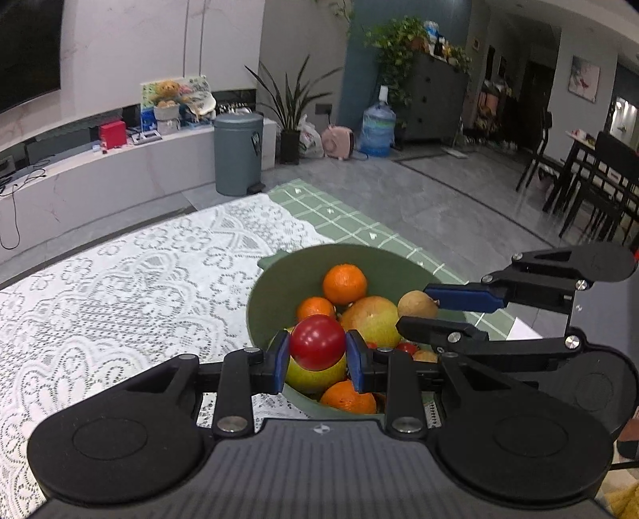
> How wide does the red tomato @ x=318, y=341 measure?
I'd say 29 millimeters.
